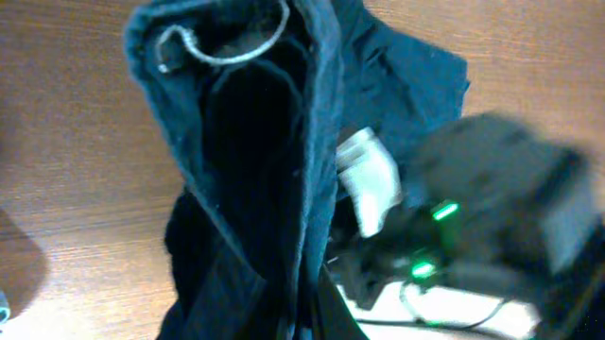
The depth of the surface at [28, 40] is 0.240m.
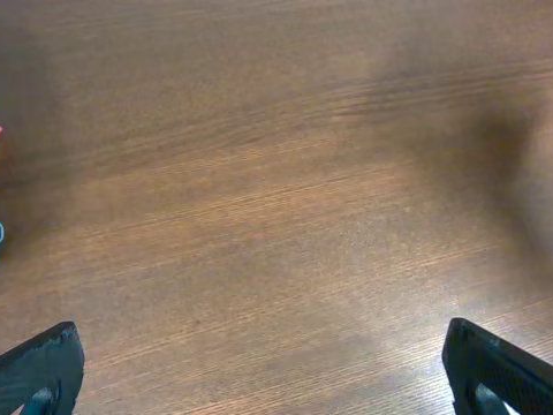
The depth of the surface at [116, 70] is 0.398m.
